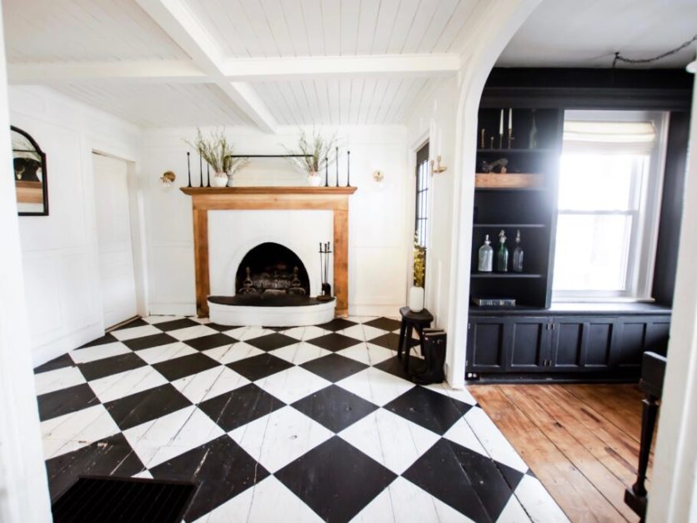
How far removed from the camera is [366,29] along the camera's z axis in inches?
79.5

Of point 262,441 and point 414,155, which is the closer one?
point 262,441

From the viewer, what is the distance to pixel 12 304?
81 cm

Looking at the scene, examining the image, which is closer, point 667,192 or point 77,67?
point 77,67

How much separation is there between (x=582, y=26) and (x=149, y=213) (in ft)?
15.5

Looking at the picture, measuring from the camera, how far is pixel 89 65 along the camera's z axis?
2336 mm

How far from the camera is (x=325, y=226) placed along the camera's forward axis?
4.17 meters

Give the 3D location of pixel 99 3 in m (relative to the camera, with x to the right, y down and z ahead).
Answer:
(-1.38, -1.42, 1.69)

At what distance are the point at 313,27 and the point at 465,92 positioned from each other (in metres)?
1.09

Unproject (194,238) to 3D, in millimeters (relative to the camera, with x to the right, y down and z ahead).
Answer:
(-2051, -297, 4126)

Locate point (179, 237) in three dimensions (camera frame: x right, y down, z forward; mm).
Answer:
(-2312, -328, 4228)

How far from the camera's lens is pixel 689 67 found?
68.3 inches

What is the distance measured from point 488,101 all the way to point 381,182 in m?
1.83

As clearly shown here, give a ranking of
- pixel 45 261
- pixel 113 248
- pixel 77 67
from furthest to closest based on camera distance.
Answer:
pixel 113 248 → pixel 45 261 → pixel 77 67

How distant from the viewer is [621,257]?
301cm

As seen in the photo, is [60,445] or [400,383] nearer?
[60,445]

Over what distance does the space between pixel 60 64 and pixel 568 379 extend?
15.5 feet

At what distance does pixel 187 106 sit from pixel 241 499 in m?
3.56

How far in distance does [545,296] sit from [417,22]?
2.24 metres

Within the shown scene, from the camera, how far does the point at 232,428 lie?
1962 mm

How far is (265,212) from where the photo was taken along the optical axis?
412 centimetres

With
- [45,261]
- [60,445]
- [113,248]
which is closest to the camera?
[60,445]

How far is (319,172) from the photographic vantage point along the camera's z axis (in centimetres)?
423
